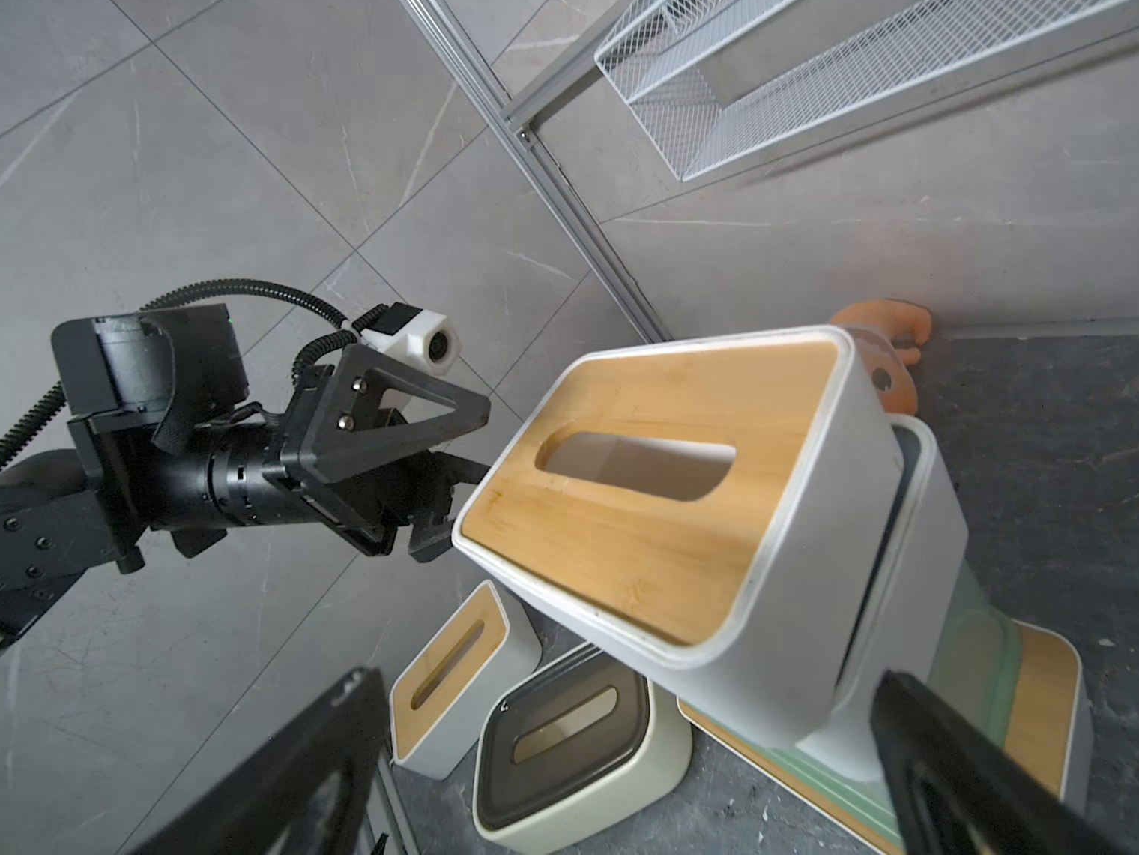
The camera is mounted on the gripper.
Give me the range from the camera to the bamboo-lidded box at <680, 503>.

6.8 in.

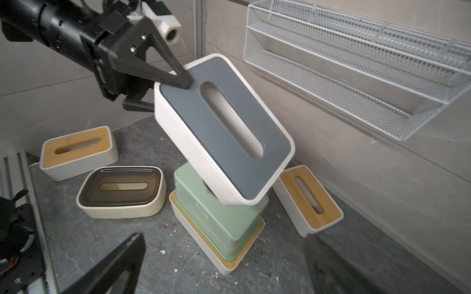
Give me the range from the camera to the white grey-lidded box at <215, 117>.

7.9 in.

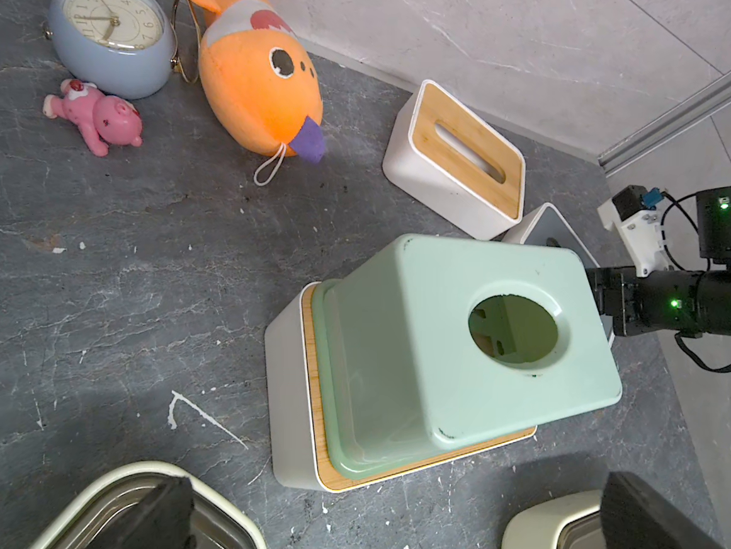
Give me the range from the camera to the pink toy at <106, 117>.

12.9 in.

